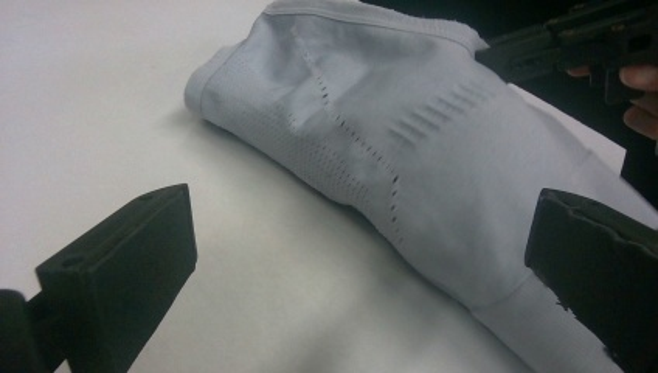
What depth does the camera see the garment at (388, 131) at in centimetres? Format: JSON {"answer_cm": 17.5}
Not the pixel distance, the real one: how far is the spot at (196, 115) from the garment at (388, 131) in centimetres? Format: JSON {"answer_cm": 14.6}
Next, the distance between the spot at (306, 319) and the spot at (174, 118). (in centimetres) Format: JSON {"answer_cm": 16.6}
